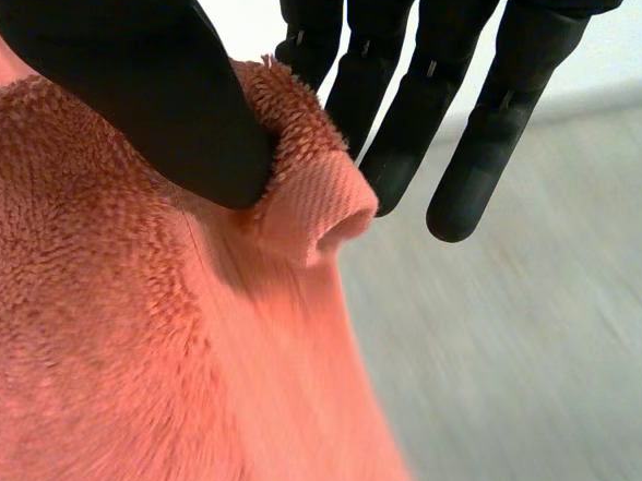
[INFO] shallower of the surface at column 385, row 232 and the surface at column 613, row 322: the surface at column 613, row 322
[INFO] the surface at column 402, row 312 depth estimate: 24.1 in
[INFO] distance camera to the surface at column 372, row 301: 24.8 in
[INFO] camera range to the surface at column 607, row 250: 23.7 in
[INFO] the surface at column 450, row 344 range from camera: 22.7 in
